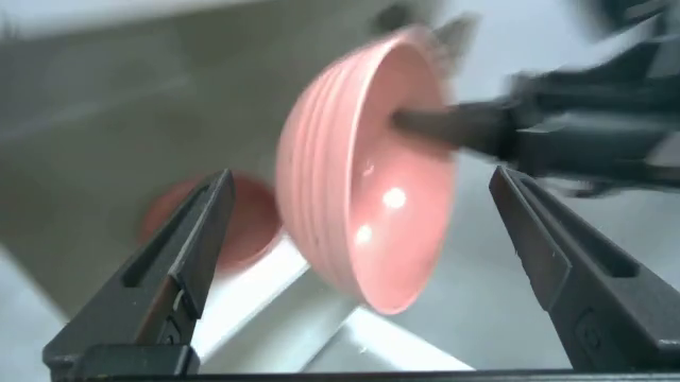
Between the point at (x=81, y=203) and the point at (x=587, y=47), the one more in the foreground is the point at (x=587, y=47).
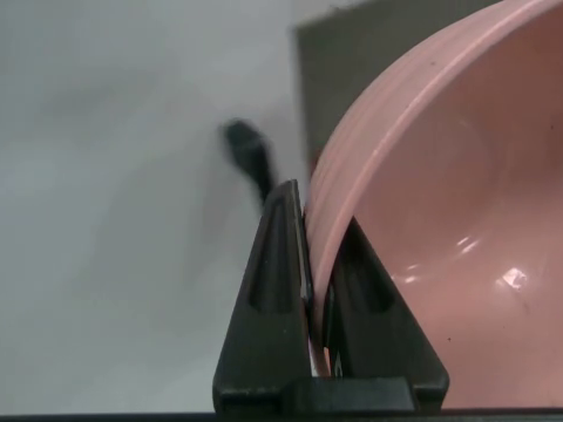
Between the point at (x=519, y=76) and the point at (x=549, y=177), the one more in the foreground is the point at (x=519, y=76).
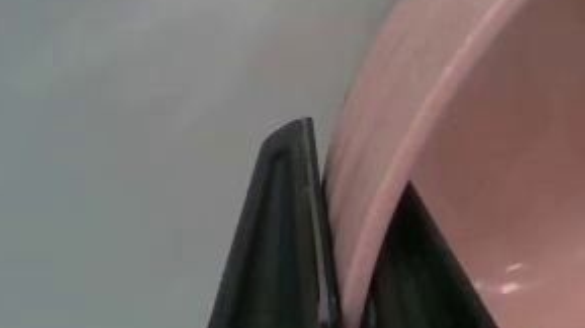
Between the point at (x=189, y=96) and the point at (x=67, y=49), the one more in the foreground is the point at (x=67, y=49).
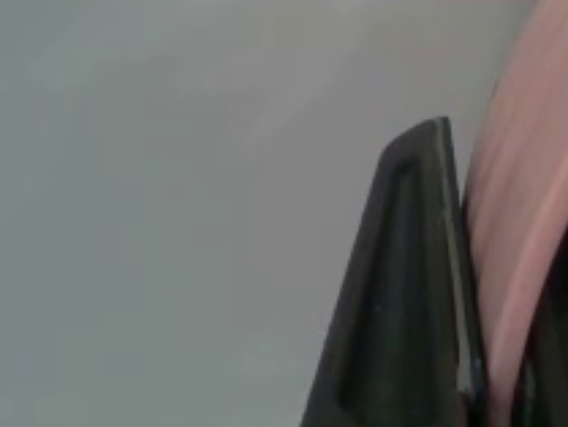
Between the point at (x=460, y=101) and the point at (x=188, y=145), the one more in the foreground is the point at (x=188, y=145).
